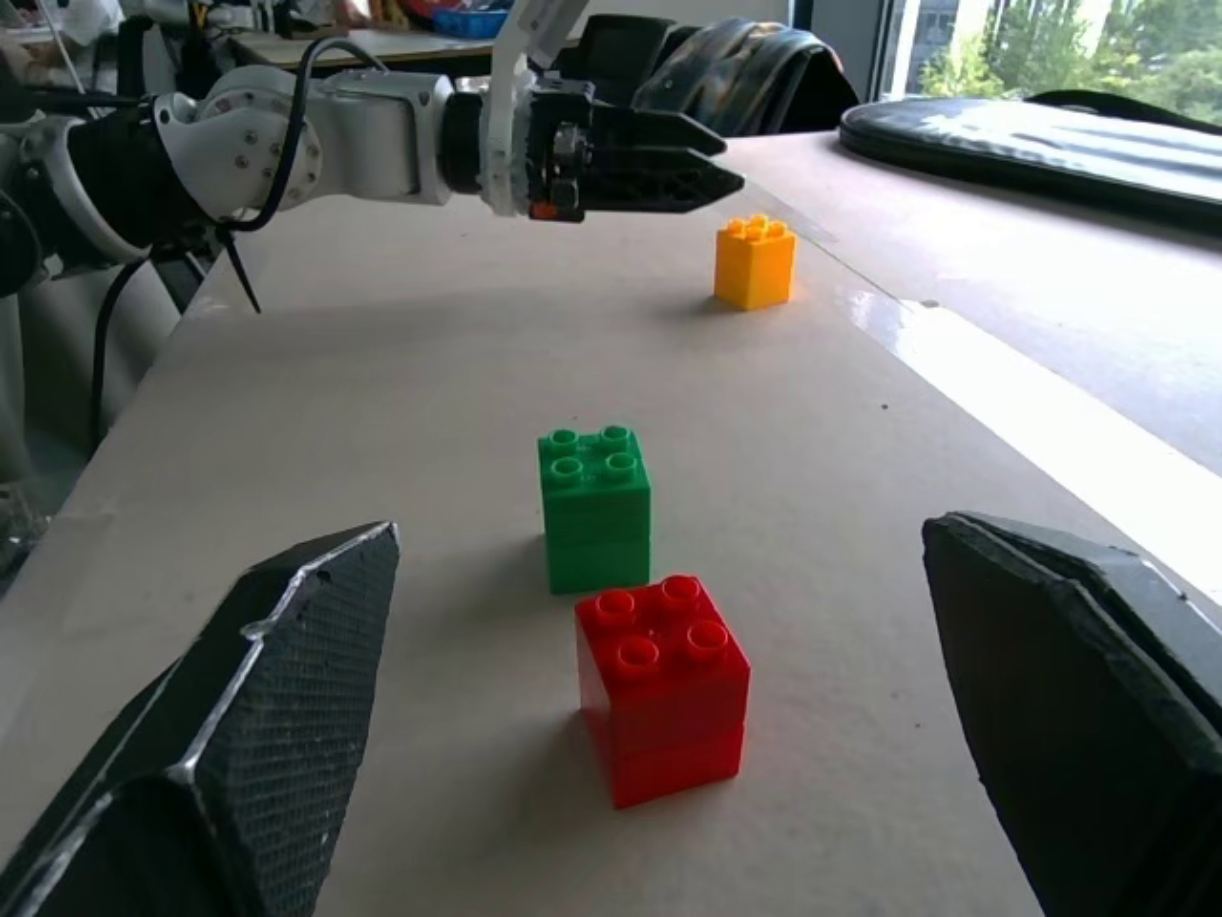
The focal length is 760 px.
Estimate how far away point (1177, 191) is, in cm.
50.0
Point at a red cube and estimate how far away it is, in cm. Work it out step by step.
Location: (663, 669)
Edges: (638, 589), (693, 786)
Span in pixels = sqrt((693 - 638)^2 + (786 - 589)^2) = 205 px
Actual span: about 4.6 cm
Depth = focal length * actual span / span in pixels = 760 * 4.6 / 205 = 17.1 cm
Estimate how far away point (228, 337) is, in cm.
39.4
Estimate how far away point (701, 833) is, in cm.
16.5
